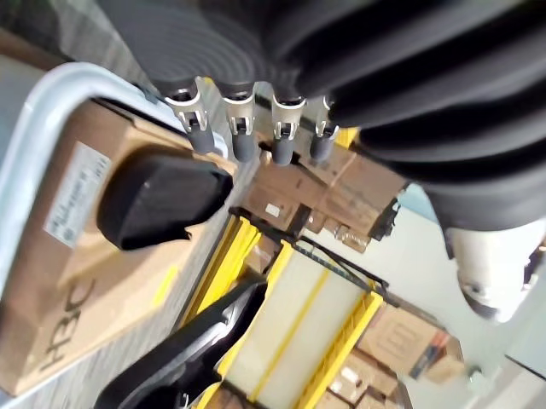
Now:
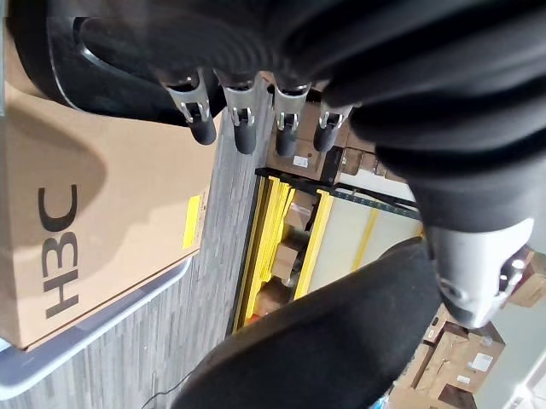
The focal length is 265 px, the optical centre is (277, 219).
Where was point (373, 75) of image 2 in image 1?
on the gripper
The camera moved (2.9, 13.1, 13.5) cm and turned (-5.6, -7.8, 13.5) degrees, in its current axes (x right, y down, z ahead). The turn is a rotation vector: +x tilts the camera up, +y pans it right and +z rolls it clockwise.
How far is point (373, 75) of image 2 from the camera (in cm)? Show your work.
Match in image 1: it moves with the camera, so can't triangulate
Estimated depth: about 7.3 cm
